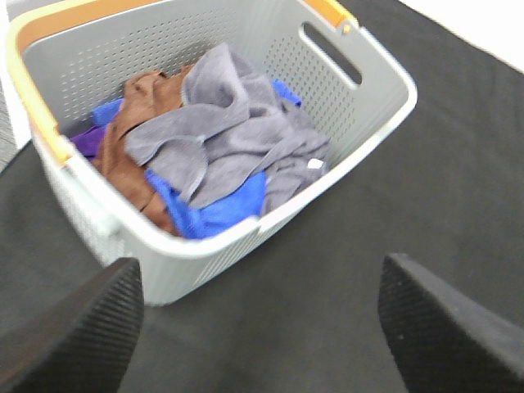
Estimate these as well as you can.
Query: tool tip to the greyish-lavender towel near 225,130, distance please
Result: Looks like 36.2 centimetres.
